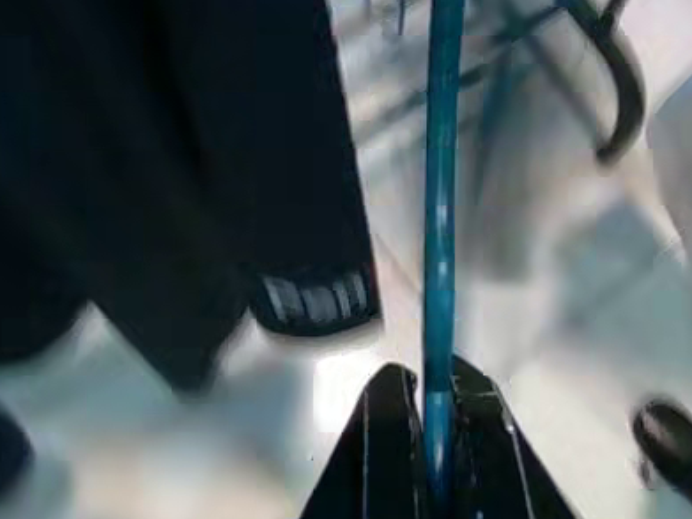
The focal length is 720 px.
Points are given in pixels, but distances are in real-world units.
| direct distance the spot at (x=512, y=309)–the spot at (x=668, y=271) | 0.187 m |
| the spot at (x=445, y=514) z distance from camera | 0.075 m |
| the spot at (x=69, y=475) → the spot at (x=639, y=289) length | 0.636 m |
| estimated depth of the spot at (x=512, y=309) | 0.771 m |
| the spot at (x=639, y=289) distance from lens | 0.780 m |
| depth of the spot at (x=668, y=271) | 0.792 m |
